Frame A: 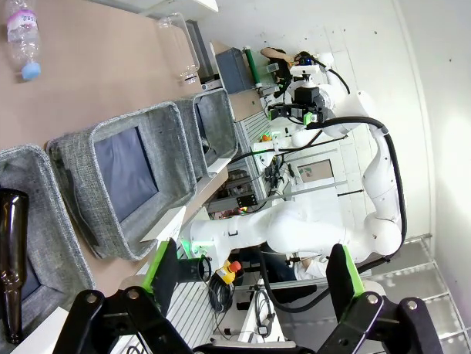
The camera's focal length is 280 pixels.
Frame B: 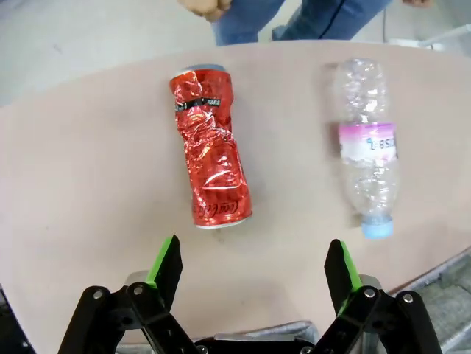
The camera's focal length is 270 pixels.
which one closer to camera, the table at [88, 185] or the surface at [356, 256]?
The table at [88, 185].
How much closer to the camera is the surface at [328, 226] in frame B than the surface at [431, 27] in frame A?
1.364m.
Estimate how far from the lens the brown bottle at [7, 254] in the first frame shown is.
0.244m.
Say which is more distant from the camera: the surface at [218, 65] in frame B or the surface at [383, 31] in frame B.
The surface at [383, 31] in frame B.
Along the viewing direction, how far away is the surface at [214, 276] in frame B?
0.260m.
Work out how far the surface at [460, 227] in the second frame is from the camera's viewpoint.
0.298m.
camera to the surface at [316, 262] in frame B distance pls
0.271m.
